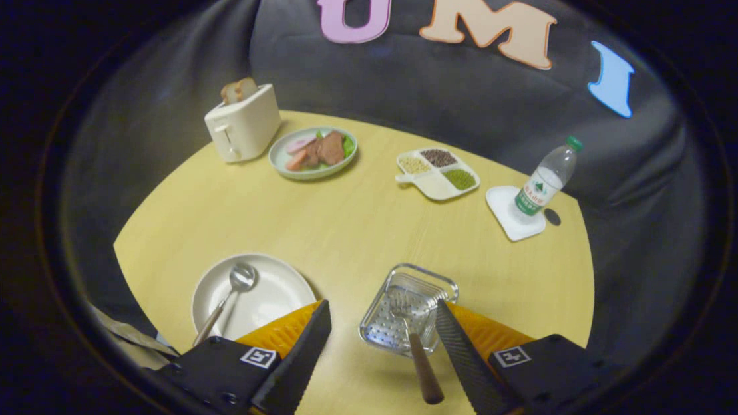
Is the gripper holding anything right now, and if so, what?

No, nothing is clearly held between its jaws.

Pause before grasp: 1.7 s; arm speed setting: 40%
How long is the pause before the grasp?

1.7 s

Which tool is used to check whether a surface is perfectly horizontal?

A spirit level

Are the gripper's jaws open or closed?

They are open.

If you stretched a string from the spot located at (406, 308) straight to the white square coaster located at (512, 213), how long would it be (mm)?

291 mm.

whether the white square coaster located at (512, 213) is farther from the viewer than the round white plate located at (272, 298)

Yes.

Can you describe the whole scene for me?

A pale yellow table stands in front of dark fabric decorated with large colorful letters. On it are a toaster with bread, a plate of food, a divided dish, a bottle on a white mat, a plate with a spoon, and a clear container with a fork-like utensil. Two dark gripper jaws with orange parts reach in from the bottom.

